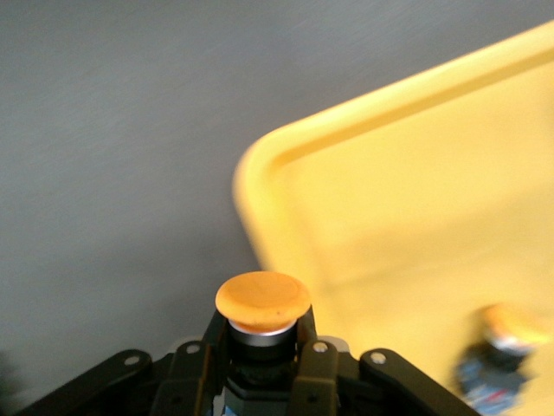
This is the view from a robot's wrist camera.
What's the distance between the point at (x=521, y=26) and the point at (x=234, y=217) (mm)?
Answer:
230
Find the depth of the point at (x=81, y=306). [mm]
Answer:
269
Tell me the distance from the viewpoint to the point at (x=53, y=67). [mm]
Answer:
228
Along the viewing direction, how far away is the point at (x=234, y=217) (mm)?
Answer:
249
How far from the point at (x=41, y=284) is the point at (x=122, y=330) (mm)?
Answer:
73
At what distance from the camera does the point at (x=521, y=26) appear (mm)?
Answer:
216
